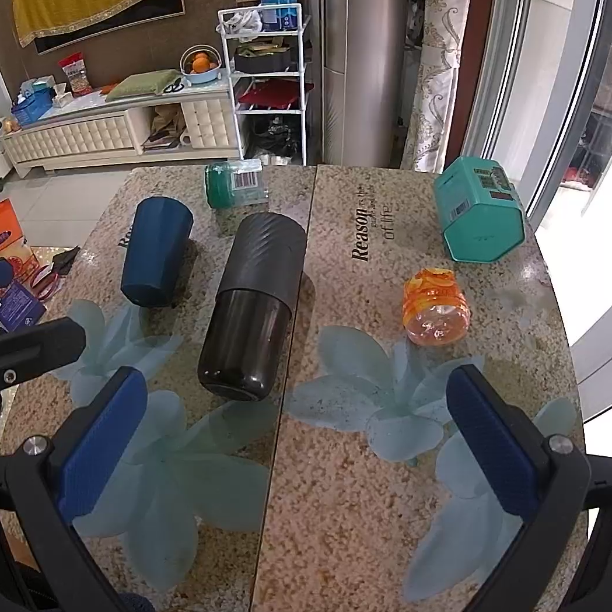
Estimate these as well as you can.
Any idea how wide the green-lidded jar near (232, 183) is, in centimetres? About 7.6cm, judging by the image.
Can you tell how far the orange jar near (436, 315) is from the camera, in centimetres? About 31.0cm.
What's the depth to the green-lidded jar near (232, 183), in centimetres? Approximately 44.5cm.
